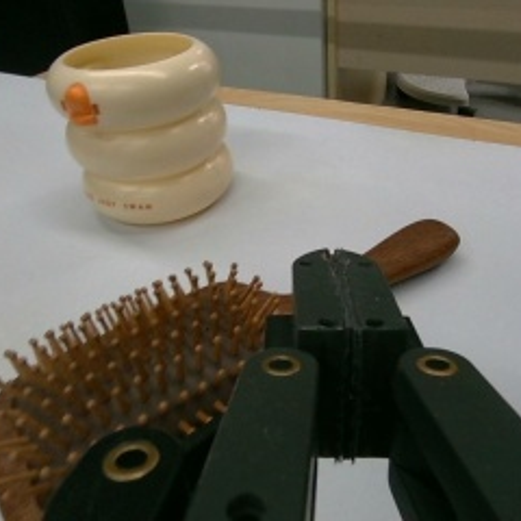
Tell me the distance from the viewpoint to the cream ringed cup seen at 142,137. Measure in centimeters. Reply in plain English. The camera is separated from the cream ringed cup seen at 142,137 by 27.1 centimeters.
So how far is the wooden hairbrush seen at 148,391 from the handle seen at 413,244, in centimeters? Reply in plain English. The straight-line distance between the wooden hairbrush seen at 148,391 and the handle seen at 413,244 is 16.9 centimeters.
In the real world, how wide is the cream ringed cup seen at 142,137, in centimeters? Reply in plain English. To grasp the cream ringed cup seen at 142,137, the gripper must open about 9.5 centimeters.
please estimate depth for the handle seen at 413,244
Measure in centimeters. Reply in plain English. Along the camera's viewing axis, the handle seen at 413,244 is 25.1 centimeters out.
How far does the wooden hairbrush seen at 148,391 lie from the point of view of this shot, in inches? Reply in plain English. The range from the camera to the wooden hairbrush seen at 148,391 is 4.8 inches.
